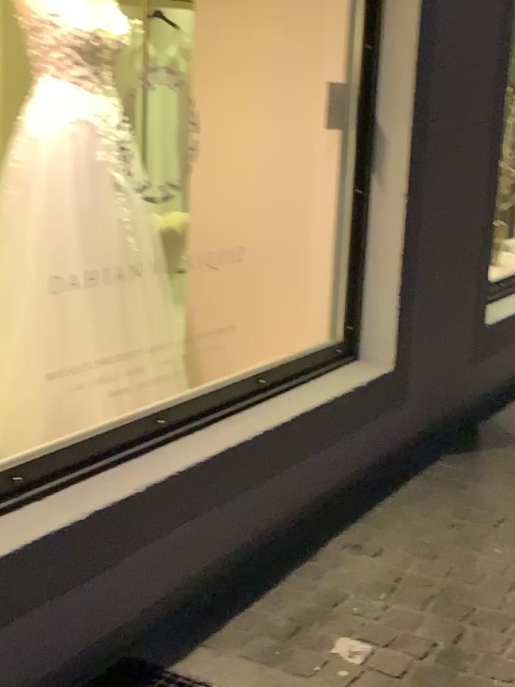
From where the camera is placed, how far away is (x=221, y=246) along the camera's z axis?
403cm

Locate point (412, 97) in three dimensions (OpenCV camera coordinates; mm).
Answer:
(516, -818, 3709)

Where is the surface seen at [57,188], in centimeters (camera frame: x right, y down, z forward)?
(-61, -48, 348)

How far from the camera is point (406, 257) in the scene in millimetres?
3856

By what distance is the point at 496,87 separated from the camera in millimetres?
4266

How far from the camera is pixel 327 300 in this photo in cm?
396

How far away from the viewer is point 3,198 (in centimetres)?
353

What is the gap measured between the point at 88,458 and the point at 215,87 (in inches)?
67.7

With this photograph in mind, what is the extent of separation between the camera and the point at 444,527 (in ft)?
11.3

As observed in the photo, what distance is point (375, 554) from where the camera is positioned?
127 inches

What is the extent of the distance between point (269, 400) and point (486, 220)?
1458 millimetres

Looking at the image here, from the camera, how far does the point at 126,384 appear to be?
3.53 metres

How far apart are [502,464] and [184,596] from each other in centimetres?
158

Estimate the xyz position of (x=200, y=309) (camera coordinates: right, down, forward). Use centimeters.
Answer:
(-20, -12, 405)

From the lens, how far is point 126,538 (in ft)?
8.63
